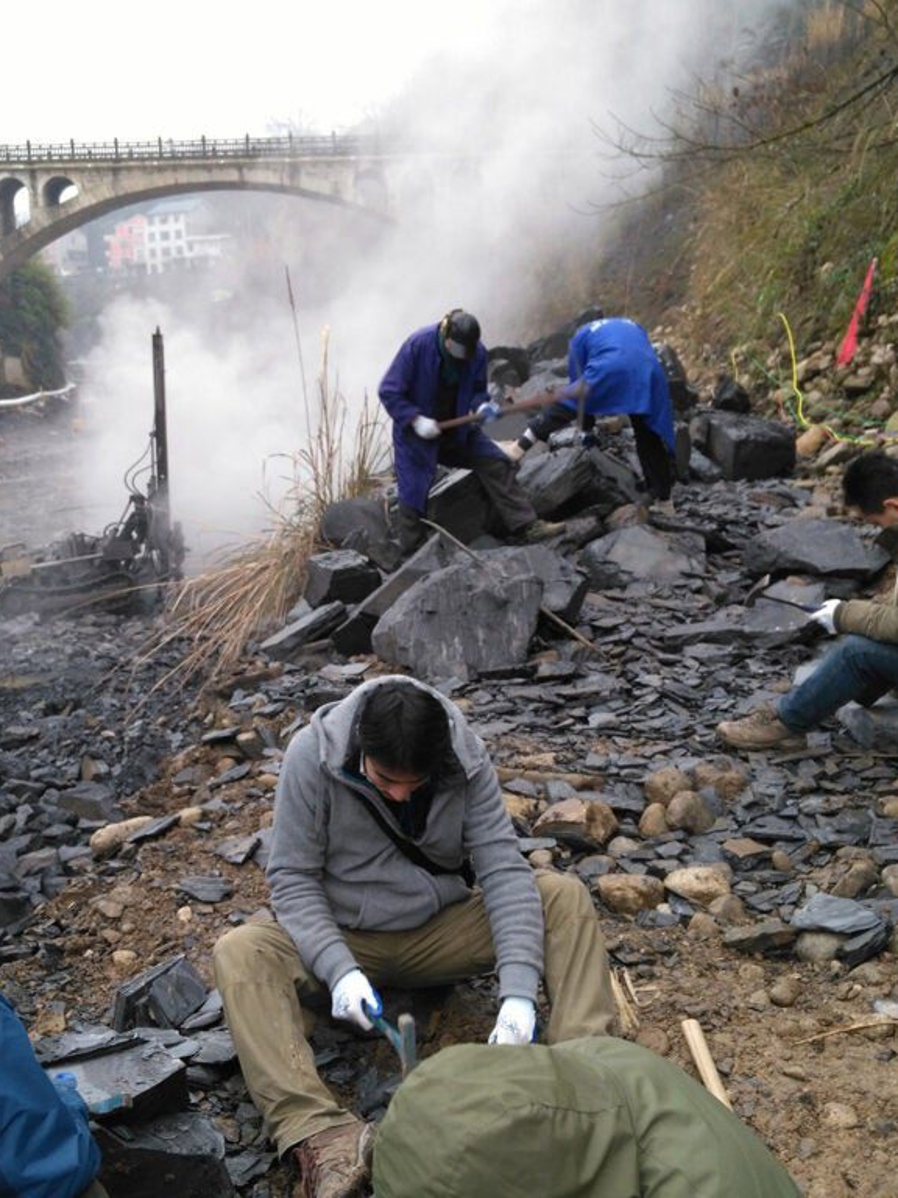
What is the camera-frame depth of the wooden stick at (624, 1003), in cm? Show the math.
Edges: (617, 969), (632, 1037)
Actual span across the line of sight ≈ 17.3 cm
Span in the image = √((632 − 617)² + (1037 − 969)²) = 70 px
Focal length ≈ 1070 px
Depth = focal length × actual span ÷ span in the image = 1070 × 17.3 ÷ 70 = 264.4 cm
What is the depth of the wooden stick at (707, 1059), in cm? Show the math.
Edges: (686, 1017), (720, 1102)
Actual span across the line of sight ≈ 20.9 cm
Span in the image = √((720 − 686)² + (1102 − 1017)²) = 92 px
Depth = focal length × actual span ÷ span in the image = 1070 × 20.9 ÷ 92 = 243.1 cm
